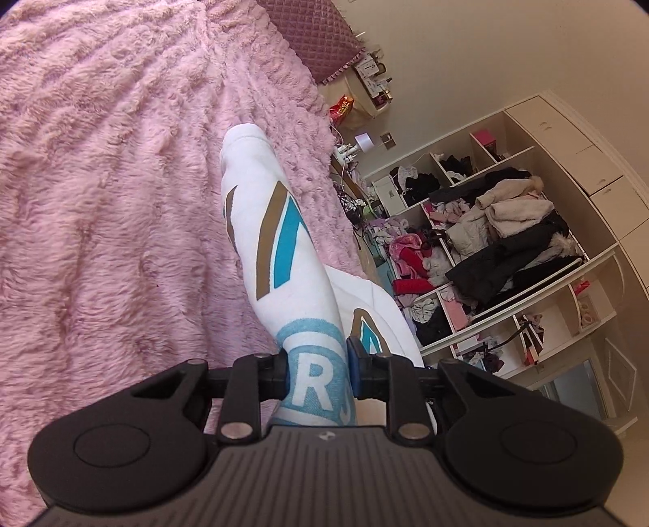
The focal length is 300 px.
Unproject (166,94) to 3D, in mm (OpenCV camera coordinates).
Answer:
(-235, -261, 348)

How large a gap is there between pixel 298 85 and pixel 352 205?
2.107 ft

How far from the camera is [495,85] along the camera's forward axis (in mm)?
2007

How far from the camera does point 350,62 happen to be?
1.58 m

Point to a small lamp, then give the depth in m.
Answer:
(365, 142), 1.446 m

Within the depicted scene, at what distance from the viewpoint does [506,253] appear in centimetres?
182.8

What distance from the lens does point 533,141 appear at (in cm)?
200.8

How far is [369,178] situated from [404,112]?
0.75 meters

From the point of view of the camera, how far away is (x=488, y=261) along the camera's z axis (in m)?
1.88

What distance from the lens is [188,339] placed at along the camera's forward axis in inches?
8.60

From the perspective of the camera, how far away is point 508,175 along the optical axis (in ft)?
6.90

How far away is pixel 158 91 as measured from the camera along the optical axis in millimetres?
330

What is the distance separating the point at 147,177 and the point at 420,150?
108.41 inches

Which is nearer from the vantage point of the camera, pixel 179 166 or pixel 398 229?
pixel 179 166

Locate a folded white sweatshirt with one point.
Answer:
(276, 226)

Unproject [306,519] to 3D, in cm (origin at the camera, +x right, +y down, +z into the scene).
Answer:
(-0.3, 4.1, 3.7)

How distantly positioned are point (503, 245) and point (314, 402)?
84.62 inches

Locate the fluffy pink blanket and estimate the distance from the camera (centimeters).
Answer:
[101,182], 19.4 centimeters

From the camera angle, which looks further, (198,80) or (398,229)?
(398,229)

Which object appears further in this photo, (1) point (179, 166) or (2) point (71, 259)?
(1) point (179, 166)
